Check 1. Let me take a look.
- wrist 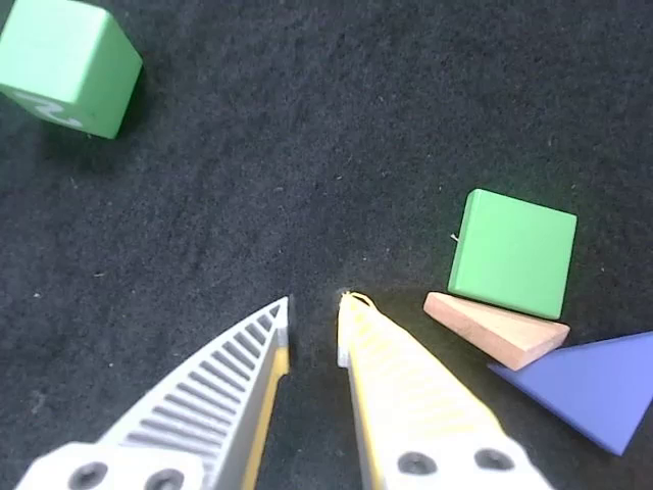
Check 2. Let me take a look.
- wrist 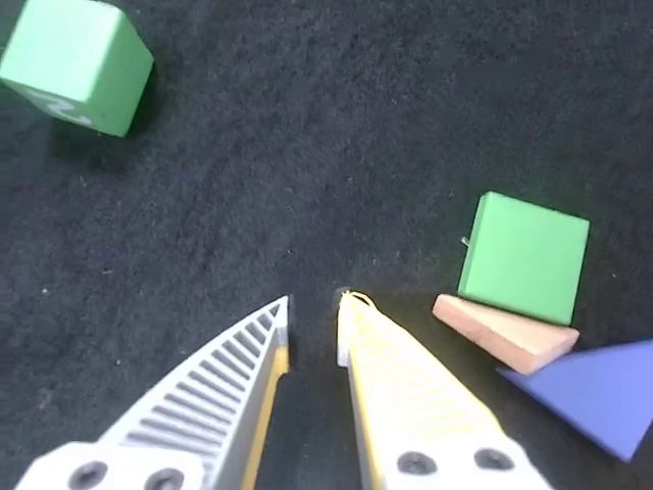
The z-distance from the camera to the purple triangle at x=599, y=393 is 14.0 cm.
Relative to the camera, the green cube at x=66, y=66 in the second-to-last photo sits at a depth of 12.6 cm.
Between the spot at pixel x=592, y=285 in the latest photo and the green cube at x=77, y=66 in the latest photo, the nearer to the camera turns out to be the green cube at x=77, y=66 in the latest photo.
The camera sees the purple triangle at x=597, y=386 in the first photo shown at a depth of 14.1 cm.
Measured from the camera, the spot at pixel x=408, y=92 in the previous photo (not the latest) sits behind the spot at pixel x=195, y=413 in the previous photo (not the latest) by 6.9 cm.
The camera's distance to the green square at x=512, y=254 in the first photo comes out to 14.5 cm.
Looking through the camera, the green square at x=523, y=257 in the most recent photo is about 14.4 cm away.
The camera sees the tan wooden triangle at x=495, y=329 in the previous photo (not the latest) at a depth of 13.9 cm.
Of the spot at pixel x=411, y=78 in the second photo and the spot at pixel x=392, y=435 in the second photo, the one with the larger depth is the spot at pixel x=411, y=78 in the second photo.
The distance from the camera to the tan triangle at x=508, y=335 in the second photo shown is 13.9 cm.
